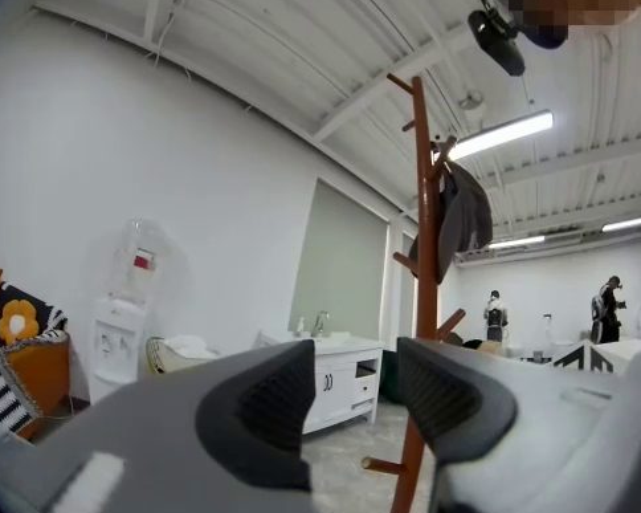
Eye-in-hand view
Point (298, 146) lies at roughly 77.5 in from the camera.
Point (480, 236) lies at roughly 11.0 in from the camera.
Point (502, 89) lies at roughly 34.9 in from the camera.
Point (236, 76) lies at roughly 54.4 in from the camera.
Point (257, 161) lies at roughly 66.7 in from the camera.
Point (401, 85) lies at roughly 15.8 in from the camera.
